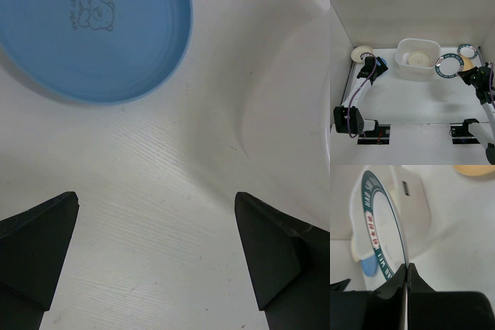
1. Depth of the spot at (246, 12) from the viewer?
a. 33.9 centimetres
b. 22.7 centimetres
a
2. Depth of the spot at (17, 99) from the viewer?
a. 6.5 centimetres
b. 13.1 centimetres
c. 26.1 centimetres
d. 3.3 centimetres
c
3. Depth of the spot at (102, 222) from the viewer?
a. 138.1 centimetres
b. 29.6 centimetres
c. 63.9 centimetres
b
4. Depth of the spot at (217, 81) from the viewer?
a. 51.8 centimetres
b. 33.2 centimetres
b
5. Depth of the blue plate at (86, 42) from the viewer?
a. 27.6 centimetres
b. 13.0 centimetres
a
6. Depth of the spot at (254, 16) from the viewer?
a. 34.3 centimetres
b. 64.4 centimetres
c. 120.6 centimetres
d. 226.1 centimetres
a
7. What's the camera depth reading for the spot at (78, 273)?
a. 29.1 centimetres
b. 15.8 centimetres
a
